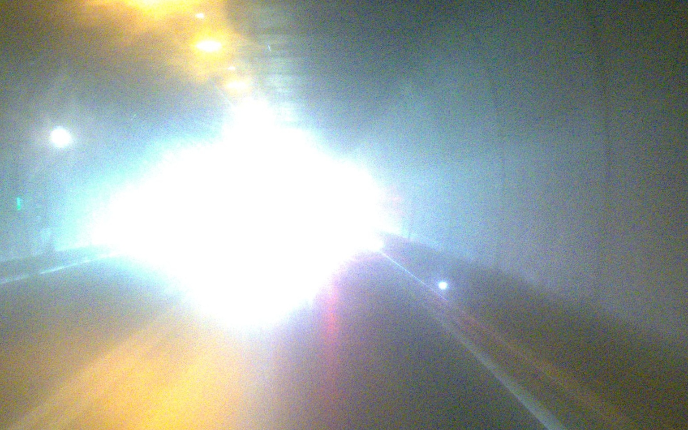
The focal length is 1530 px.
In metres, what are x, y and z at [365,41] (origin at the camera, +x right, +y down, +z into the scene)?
(0.50, -4.08, 36.41)

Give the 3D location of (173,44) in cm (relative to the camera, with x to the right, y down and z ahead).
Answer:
(-404, -402, 3630)

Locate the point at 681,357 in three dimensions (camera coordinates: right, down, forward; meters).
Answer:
(2.90, 1.22, 13.23)

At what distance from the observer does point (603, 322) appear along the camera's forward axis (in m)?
16.9

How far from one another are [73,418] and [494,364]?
498cm

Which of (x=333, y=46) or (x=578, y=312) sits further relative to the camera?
(x=333, y=46)

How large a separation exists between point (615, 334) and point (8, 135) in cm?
2038

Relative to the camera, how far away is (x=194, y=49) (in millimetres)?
36112

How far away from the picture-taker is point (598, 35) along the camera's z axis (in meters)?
17.7

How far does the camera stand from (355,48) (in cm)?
3616

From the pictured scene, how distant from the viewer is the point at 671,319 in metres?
14.2

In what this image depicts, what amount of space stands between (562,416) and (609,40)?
7761 mm

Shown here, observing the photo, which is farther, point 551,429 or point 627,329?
point 627,329

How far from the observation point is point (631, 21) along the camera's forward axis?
53.6 ft

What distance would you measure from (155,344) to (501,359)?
12.1 feet

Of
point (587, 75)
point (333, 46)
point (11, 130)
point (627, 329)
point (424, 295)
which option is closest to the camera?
point (627, 329)

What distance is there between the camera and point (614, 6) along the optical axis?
16.8 m

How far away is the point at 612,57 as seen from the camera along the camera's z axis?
58.4ft

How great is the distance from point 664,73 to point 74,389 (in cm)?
680

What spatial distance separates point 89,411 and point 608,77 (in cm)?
885

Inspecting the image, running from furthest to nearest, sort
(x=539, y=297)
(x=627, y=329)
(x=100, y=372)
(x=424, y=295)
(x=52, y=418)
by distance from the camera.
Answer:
(x=424, y=295) → (x=539, y=297) → (x=627, y=329) → (x=100, y=372) → (x=52, y=418)

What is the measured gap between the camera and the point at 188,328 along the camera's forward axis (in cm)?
1800

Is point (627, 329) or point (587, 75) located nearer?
point (627, 329)
